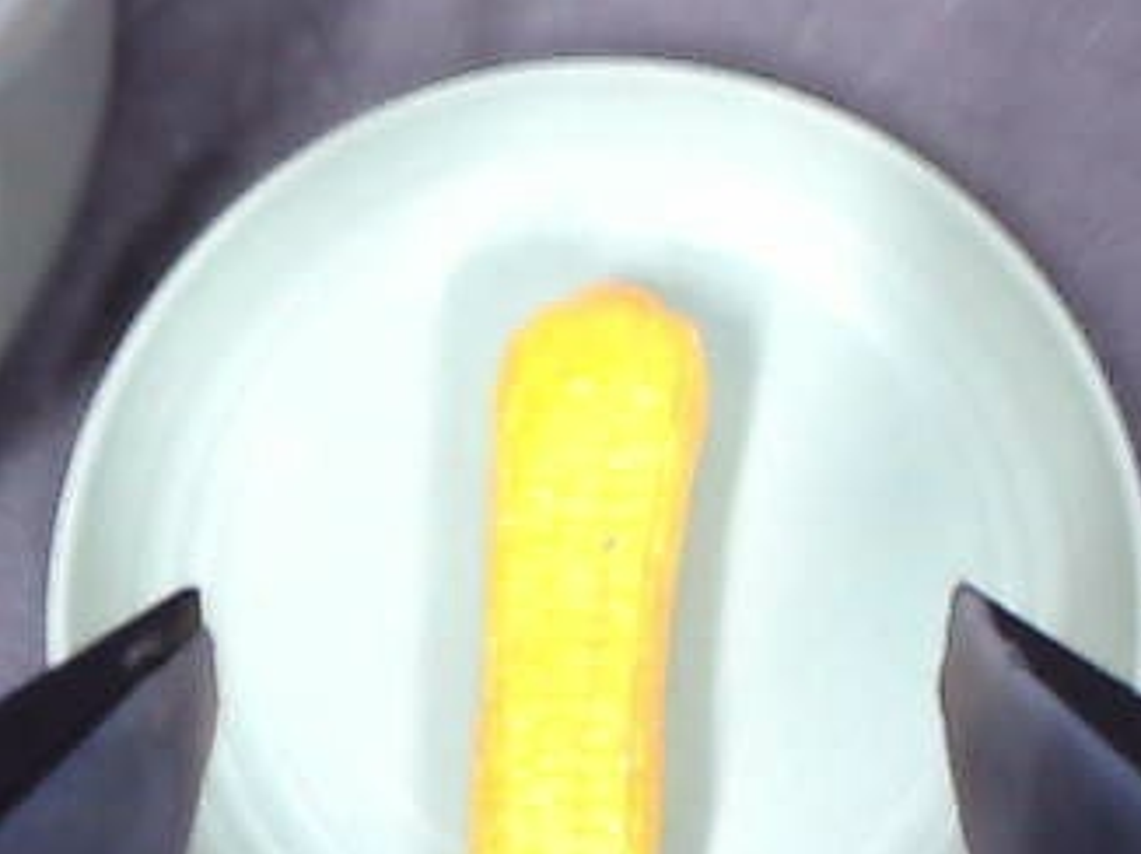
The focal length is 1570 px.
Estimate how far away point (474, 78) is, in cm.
31.2
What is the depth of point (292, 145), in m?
0.339
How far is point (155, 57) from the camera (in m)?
0.346
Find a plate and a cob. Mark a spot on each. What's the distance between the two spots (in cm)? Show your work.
Plate: pixel (274, 439), depth ≈ 31.7 cm
Cob: pixel (582, 666), depth ≈ 27.0 cm
Gap in the image plane ≈ 7.1 cm
Depth gap = 31.7 - 27.0 = 4.7 cm
Total distance = √(gap in the image plane² + depth gap²) = √(7.1² + 4.7²) = 8.5 cm
